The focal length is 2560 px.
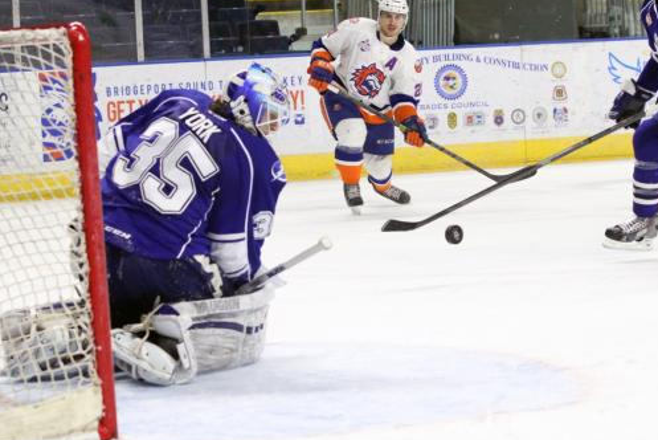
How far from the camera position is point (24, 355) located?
580 cm

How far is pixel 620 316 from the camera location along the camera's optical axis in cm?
745

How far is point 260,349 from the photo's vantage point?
6379mm

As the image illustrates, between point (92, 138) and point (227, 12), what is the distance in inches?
504

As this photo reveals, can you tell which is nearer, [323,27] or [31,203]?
[31,203]

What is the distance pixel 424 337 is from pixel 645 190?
3200 mm

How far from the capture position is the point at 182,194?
585cm

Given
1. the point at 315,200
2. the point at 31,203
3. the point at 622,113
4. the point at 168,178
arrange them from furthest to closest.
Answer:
1. the point at 315,200
2. the point at 622,113
3. the point at 31,203
4. the point at 168,178

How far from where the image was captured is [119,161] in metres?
6.06

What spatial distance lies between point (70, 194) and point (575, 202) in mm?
8018

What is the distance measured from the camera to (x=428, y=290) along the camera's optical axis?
8599mm

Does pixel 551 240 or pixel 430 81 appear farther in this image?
pixel 430 81

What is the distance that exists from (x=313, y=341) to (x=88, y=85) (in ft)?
7.63

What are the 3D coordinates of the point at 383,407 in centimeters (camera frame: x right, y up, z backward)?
(12, -40, -543)

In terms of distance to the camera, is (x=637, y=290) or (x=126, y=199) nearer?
(x=126, y=199)

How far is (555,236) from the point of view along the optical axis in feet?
36.3

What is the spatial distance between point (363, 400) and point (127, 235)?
0.78m

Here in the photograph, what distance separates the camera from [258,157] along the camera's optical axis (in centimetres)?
589

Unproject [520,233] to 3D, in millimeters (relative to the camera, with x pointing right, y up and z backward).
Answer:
(849, -61, -11321)

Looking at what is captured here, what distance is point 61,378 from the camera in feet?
19.1

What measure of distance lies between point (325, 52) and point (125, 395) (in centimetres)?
747

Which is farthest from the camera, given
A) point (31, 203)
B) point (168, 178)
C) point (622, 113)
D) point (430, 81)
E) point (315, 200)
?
point (430, 81)

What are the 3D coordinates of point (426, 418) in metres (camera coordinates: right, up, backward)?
(0.20, -0.40, -5.23)
